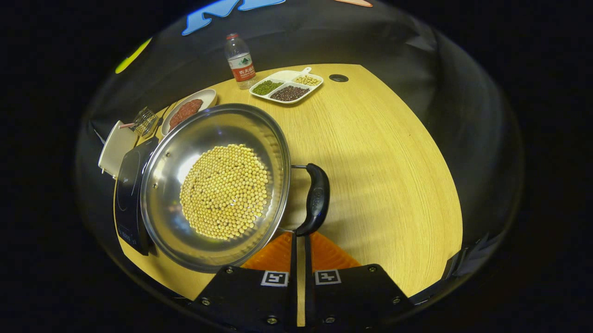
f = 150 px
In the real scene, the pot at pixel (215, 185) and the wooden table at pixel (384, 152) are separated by 28.0 cm, point to point.
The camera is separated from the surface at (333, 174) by 20.7 cm.
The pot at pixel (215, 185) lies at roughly 20.8 cm from the camera.
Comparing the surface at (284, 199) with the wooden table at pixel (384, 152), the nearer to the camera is the surface at (284, 199).
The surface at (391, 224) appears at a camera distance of 16.1 cm.
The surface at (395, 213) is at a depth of 16.7 cm.
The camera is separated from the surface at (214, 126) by 22.5 cm.
